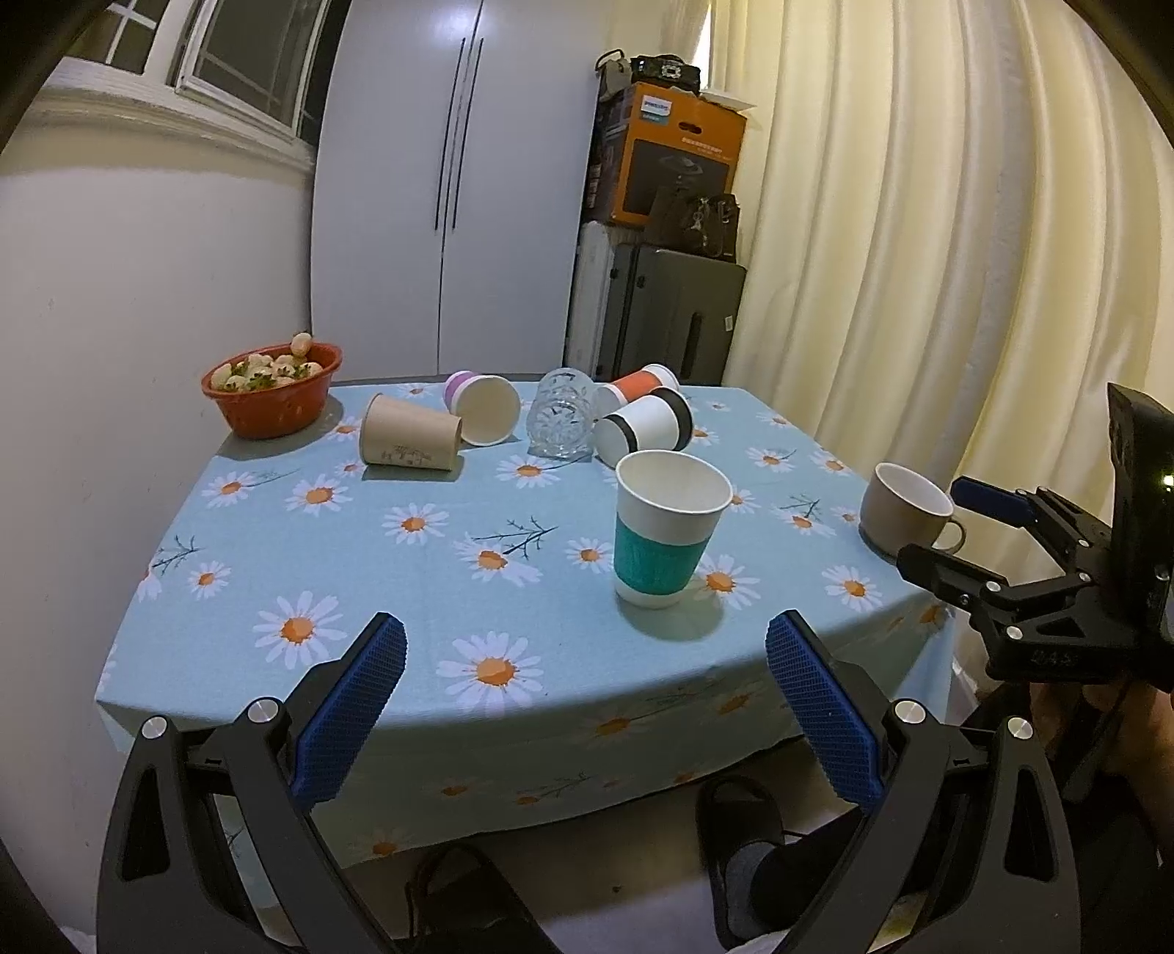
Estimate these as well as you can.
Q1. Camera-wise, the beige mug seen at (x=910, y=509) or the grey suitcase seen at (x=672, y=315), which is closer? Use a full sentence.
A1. From the camera's viewpoint, the closer of the beige mug seen at (x=910, y=509) and the grey suitcase seen at (x=672, y=315) is the beige mug.

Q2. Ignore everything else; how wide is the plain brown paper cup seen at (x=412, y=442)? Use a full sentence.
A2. The true width of the plain brown paper cup seen at (x=412, y=442) is 5.8 cm.

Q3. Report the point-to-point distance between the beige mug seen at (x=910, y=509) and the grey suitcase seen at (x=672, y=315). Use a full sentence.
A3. The grey suitcase seen at (x=672, y=315) lies at a distance from the beige mug seen at (x=910, y=509) of about 109.8 cm.

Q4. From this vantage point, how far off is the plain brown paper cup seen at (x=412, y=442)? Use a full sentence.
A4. Relative to the camera, the plain brown paper cup seen at (x=412, y=442) sits at a depth of 38.5 cm.

